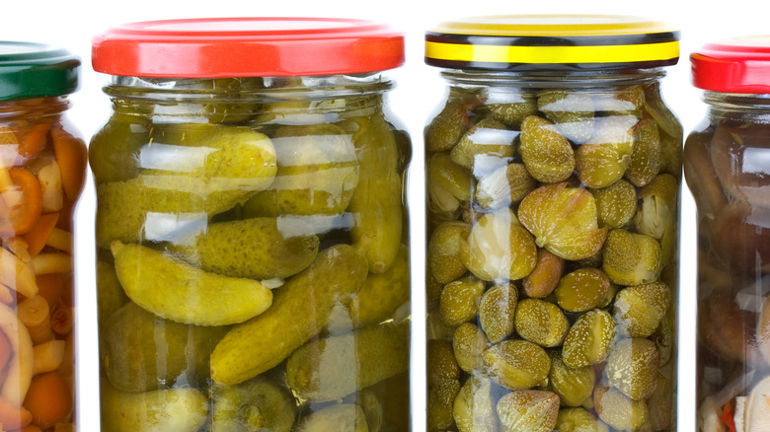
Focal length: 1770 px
How wide is the caper located at [563, 221], for grasping purposes?
(A) 0.7 inches
(B) 1.5 inches
A

how long is the yellow metal lid located at [552, 42] actually, not in the image
(A) 2.6 inches
(B) 7.8 inches
(C) 4.5 inches
A

Please estimate the real-world length of the red metal lid located at [246, 47], taking its longest visible dimension.
(A) 2.1 inches
(B) 3.1 inches
(C) 1.0 inches
(D) 1.5 inches
B

The caper located at [563, 221] — depth?
(A) 17.9 inches
(B) 39.3 inches
A

